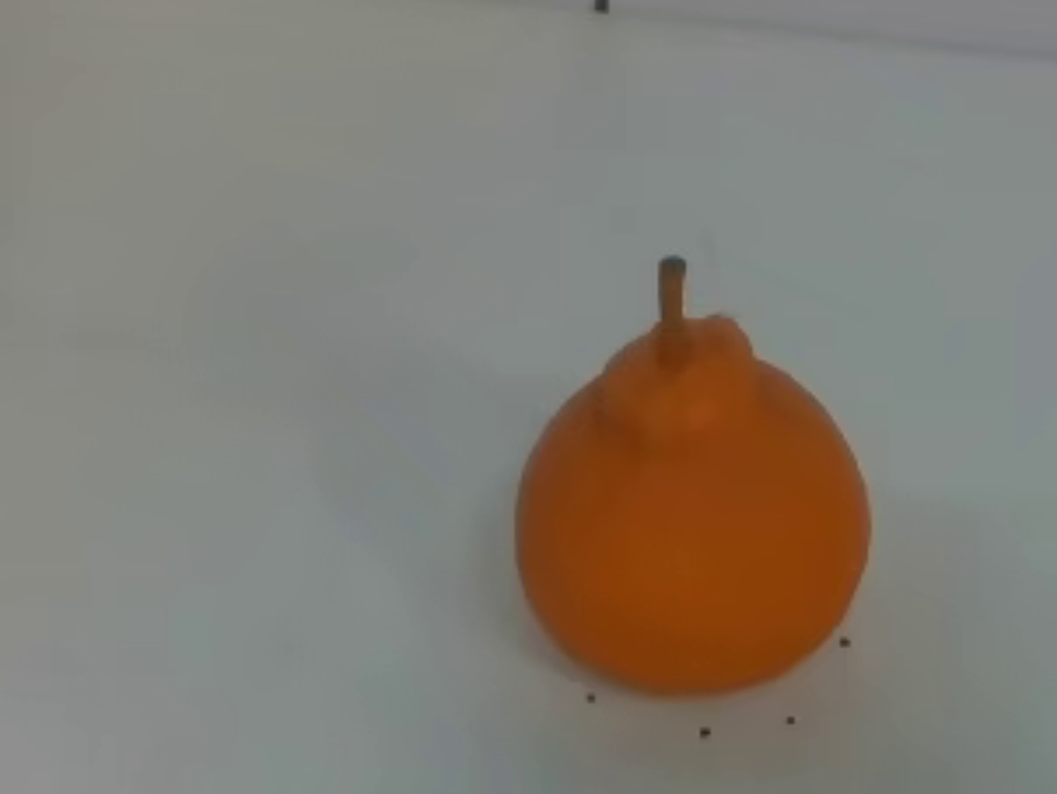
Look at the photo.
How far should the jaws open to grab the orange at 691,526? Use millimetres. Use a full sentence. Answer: The width across the orange at 691,526 works out to 76 millimetres.
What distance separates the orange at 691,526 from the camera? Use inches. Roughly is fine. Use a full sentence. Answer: The z-distance from the camera to the orange at 691,526 is 17 inches.
